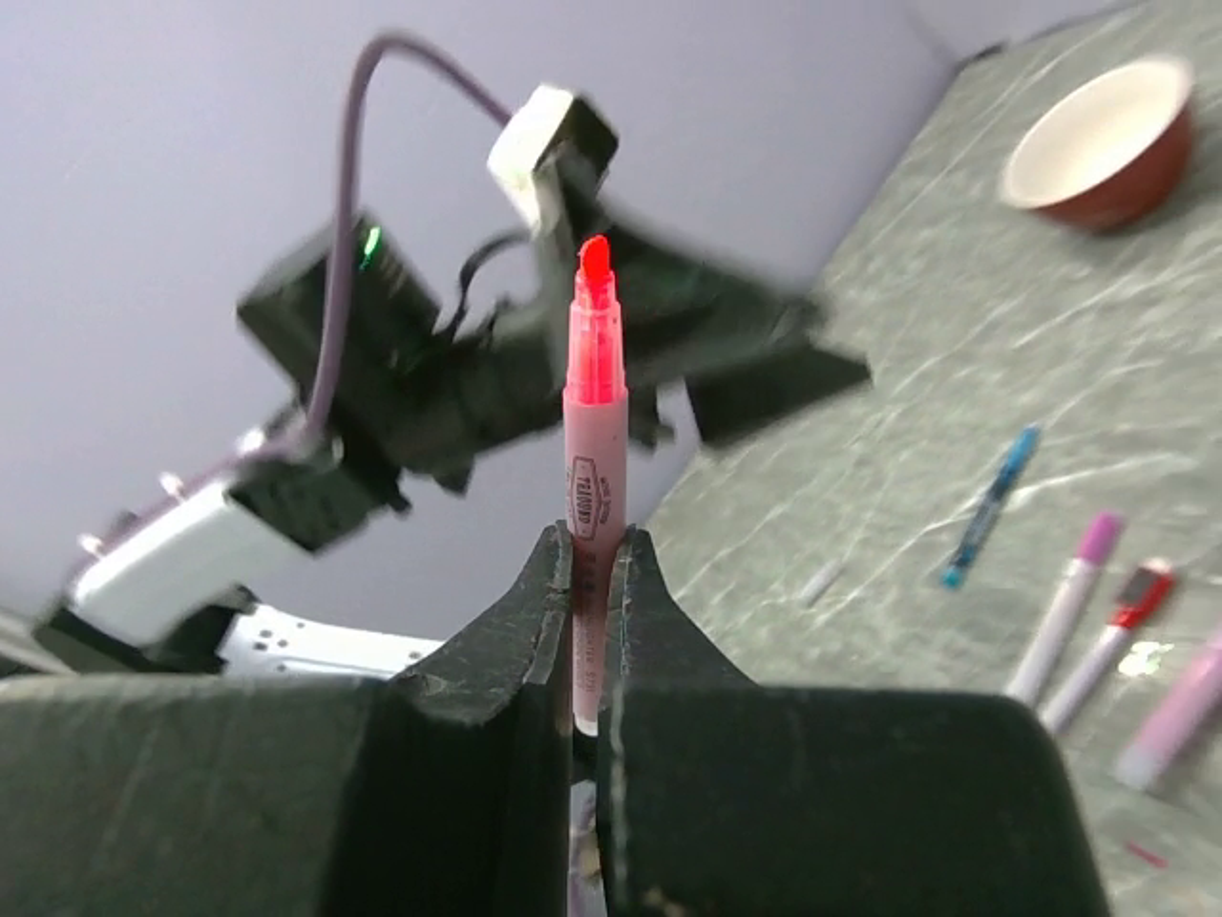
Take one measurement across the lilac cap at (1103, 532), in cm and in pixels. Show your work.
Actual span ≈ 2.8 cm
Edge pixels: (1089, 561), (1112, 515)
Span in the image = √((1112 - 1089)² + (561 - 515)²) = 51 px
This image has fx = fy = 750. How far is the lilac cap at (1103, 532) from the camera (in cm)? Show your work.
Distance from the camera = focal length · actual span / span in the image = 750 · 2.8 / 51 = 41.2 cm
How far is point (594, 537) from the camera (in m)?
0.131
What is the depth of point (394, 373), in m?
0.315
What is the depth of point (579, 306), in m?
0.117
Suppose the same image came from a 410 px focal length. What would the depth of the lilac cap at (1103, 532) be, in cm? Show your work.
Distance from the camera = focal length · actual span / span in the image = 410 · 2.8 / 51 = 22.5 cm
